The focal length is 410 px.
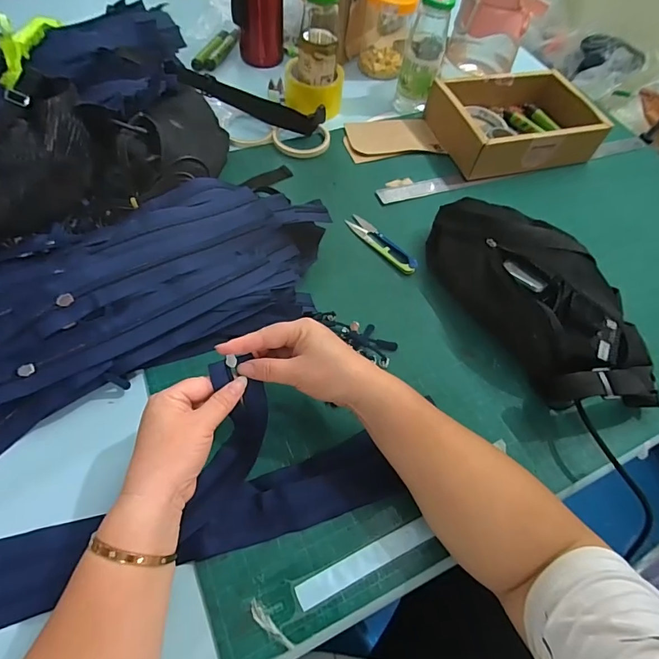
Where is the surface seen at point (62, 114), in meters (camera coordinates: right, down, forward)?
(-0.297, -0.239, 0.457)

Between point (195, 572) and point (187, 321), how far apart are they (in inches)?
9.16

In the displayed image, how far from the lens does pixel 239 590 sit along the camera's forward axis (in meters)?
0.34

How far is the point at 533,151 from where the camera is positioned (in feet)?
2.06

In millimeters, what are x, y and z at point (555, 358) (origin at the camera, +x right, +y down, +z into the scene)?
(239, 30, 434)

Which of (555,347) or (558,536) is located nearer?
(558,536)

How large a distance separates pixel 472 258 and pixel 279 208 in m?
0.24

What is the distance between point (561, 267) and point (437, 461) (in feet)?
0.91

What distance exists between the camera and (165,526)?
307mm

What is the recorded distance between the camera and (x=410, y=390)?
0.36m

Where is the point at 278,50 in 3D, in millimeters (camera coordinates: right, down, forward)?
(-93, -505, 745)

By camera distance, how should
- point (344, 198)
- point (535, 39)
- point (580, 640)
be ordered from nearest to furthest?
point (580, 640)
point (344, 198)
point (535, 39)

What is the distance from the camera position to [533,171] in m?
0.67

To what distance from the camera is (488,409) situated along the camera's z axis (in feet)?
1.47

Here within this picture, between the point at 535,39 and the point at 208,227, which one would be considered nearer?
the point at 208,227

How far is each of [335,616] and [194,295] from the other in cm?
32.8

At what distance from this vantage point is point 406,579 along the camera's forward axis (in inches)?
14.18

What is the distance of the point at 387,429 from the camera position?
0.36m

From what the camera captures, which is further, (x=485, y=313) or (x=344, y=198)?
(x=344, y=198)

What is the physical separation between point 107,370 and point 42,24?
59.0cm

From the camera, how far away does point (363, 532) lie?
1.225ft

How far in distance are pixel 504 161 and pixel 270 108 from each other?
1.228 feet

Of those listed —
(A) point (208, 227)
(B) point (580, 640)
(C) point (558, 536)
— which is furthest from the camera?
(A) point (208, 227)
